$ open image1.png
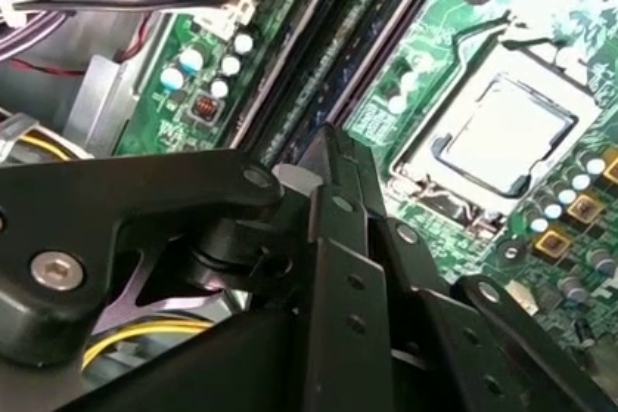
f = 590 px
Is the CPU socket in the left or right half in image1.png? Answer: right
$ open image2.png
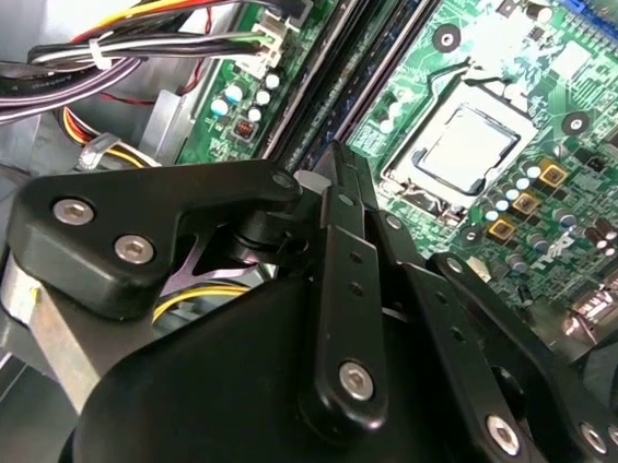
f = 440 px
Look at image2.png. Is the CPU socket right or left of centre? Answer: right
